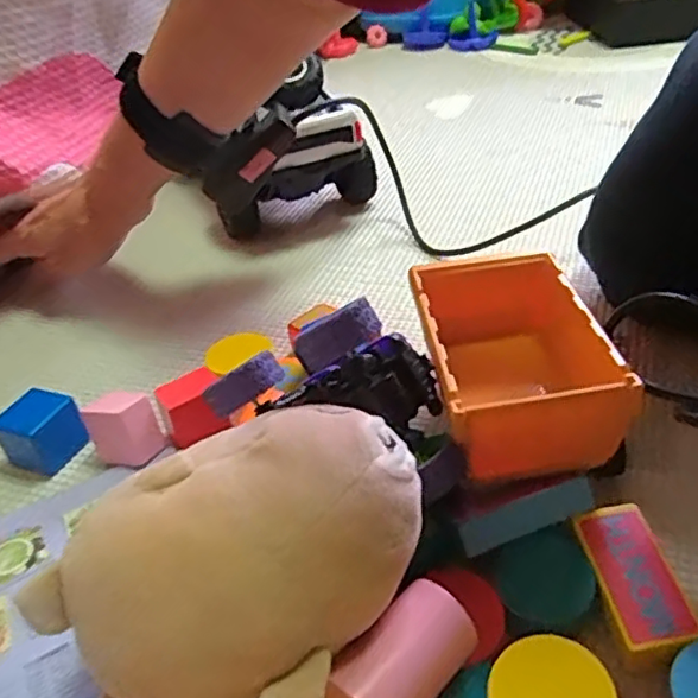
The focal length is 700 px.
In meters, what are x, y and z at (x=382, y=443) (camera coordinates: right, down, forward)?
(0.011, 0.030, 0.227)

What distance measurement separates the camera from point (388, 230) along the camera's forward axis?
529 millimetres

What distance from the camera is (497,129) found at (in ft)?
2.30

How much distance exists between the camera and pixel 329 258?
0.51m

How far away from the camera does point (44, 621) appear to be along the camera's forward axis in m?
0.23

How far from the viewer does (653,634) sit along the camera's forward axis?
0.804ft

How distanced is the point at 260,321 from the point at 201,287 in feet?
0.27

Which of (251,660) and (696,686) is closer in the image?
(251,660)

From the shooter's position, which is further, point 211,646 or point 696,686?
point 696,686

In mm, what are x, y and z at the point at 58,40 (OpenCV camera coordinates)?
(-201, -215, 484)

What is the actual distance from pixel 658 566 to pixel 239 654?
0.525ft

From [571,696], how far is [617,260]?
0.22 m

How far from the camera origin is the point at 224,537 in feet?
0.68

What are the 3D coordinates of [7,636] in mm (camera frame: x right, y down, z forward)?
(-131, 111, 289)

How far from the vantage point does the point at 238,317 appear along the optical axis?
0.46 m

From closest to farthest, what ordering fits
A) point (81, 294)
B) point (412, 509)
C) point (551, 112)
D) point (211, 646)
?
1. point (211, 646)
2. point (412, 509)
3. point (81, 294)
4. point (551, 112)

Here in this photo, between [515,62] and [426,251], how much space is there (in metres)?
0.50

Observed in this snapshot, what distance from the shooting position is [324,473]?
21.3 cm

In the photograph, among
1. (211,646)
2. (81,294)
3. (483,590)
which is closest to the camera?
(211,646)

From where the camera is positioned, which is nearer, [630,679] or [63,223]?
[630,679]

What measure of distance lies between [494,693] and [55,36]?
0.48 meters

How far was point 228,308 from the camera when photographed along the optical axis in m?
0.47

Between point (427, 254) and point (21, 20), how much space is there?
1.006 ft
